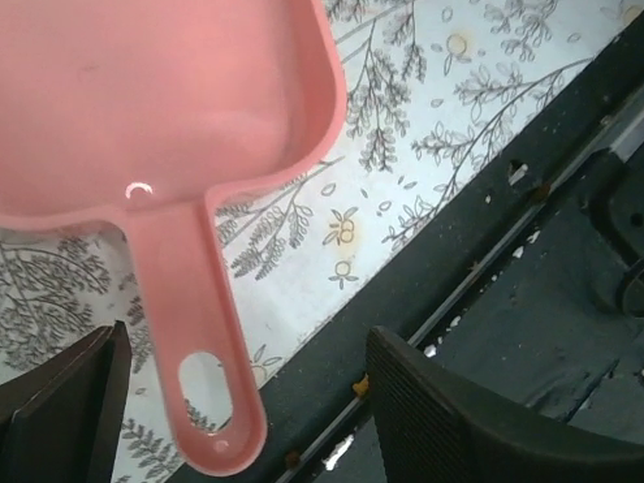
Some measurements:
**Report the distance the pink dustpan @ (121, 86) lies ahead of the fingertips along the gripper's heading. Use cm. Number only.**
9.9

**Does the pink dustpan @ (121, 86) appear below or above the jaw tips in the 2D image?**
above

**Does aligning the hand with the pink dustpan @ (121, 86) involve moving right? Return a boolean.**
false

